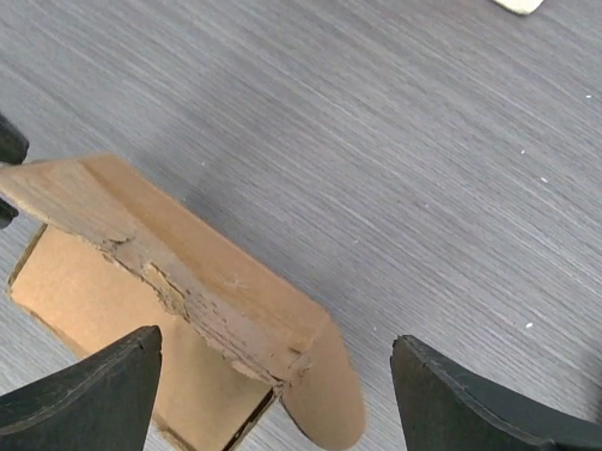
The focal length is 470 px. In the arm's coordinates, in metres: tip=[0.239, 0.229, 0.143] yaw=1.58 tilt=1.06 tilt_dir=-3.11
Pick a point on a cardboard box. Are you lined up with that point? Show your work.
Cardboard box: at (96, 203)
Spot straight below the gripper: (274, 343)
Error right in the picture ≈ -0.058 m
Error up in the picture ≈ 0.044 m
Picture right, in the arm's axes = (cos(yaw), sin(yaw)) = (cos(1.58), sin(1.58)) = (-0.009, 1.000)
Picture up, in the arm's axes = (-sin(yaw), cos(yaw)) = (-1.000, -0.009)
Move = error right × picture right + error up × picture up = -0.058 × (-0.009, 1.000) + 0.044 × (-1.000, -0.009) = (-0.043, -0.058) m
New position = tip + move = (0.239, 0.229) + (-0.043, -0.058) = (0.196, 0.171) m
Length of the move = √((-0.043)² + (-0.058)²) = 0.072 m
Lined up (within 0.02 m)? 0.072 ≥ 0.02, so no
